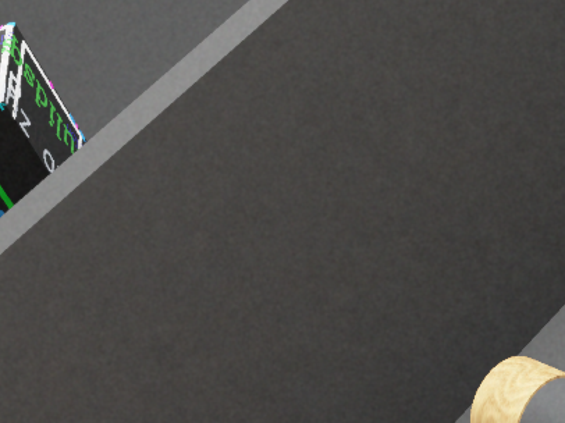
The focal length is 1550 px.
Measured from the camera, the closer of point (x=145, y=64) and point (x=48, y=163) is point (x=48, y=163).
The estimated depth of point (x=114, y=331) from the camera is 394 millimetres.
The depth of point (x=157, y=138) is 384 millimetres.
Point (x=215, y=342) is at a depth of 418 millimetres.
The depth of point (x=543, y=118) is 478 millimetres.
